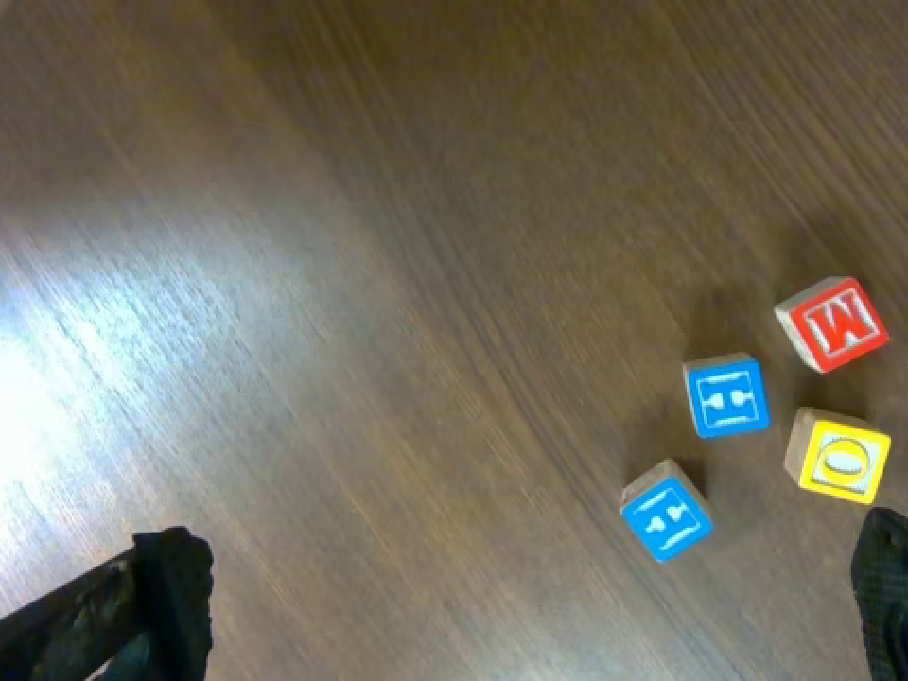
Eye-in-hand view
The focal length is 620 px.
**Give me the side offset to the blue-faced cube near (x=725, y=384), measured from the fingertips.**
0.091 meters to the right.

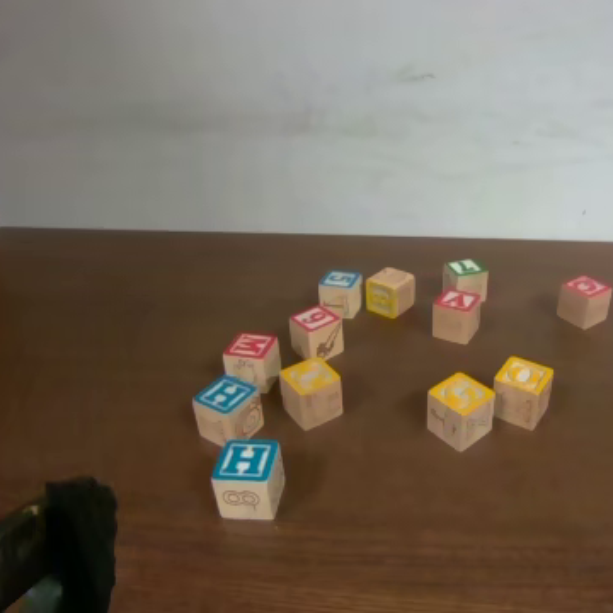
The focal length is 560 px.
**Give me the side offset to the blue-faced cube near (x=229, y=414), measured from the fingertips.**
0.095 meters to the left.

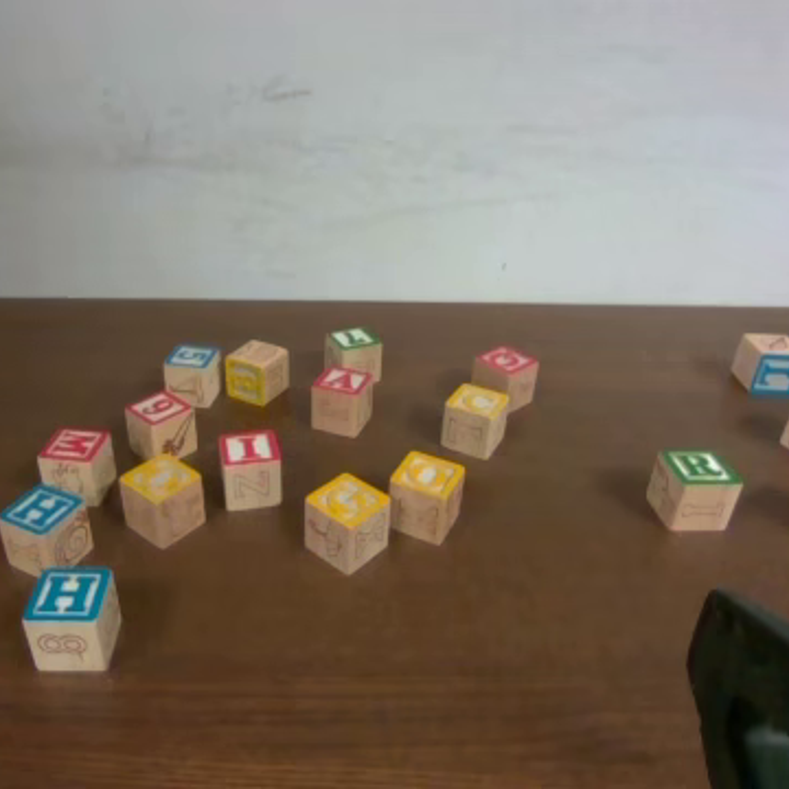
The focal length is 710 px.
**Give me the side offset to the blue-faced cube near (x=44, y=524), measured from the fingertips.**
0.117 meters to the left.

